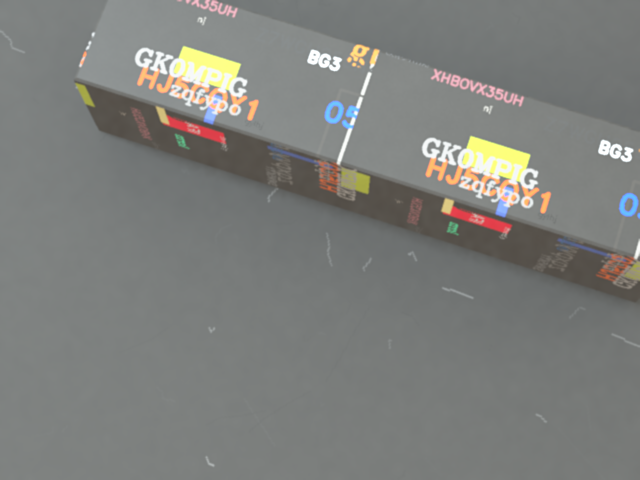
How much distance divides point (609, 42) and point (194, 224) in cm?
15.3

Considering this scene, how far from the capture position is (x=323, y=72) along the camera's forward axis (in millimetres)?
397

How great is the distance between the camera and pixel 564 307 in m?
0.426

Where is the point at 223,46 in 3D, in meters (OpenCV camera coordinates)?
(-0.029, -0.058, 0.399)

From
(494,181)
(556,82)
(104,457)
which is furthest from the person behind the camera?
(556,82)

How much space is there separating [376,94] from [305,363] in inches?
3.52

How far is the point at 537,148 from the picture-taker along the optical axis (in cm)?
39.0

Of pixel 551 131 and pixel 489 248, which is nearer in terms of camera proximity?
pixel 551 131

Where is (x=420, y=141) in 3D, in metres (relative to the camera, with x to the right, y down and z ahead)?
(0.030, -0.029, 0.391)

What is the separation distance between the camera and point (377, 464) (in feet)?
1.358

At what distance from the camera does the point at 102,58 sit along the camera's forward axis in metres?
0.399

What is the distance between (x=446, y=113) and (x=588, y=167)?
0.146 ft

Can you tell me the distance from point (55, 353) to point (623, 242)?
180mm

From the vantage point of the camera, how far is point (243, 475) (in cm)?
41.3

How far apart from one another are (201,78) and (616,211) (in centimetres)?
12.8

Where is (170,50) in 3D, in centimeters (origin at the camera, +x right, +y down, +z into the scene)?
(-4.5, -5.7, 39.9)

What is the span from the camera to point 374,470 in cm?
41.3

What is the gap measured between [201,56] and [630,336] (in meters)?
0.161

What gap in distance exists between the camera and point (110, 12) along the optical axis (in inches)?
15.84

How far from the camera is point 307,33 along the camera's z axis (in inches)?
15.75

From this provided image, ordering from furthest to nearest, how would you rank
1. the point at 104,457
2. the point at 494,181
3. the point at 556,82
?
1. the point at 556,82
2. the point at 104,457
3. the point at 494,181

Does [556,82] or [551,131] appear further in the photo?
[556,82]
